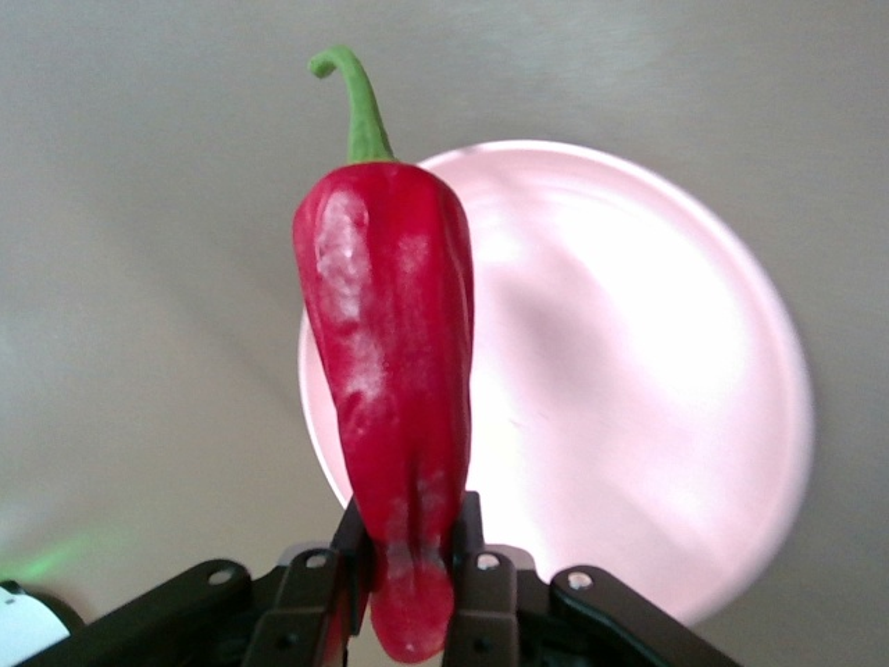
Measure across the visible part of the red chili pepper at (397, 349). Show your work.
Real size: about 3.0 cm
Endpoints: (323, 365), (471, 335)
Size in pixels = sqrt((471 - 323)^2 + (365 - 335)^2) = 151 px
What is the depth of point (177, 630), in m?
0.096
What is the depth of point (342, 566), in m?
0.116
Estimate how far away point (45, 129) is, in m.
0.342
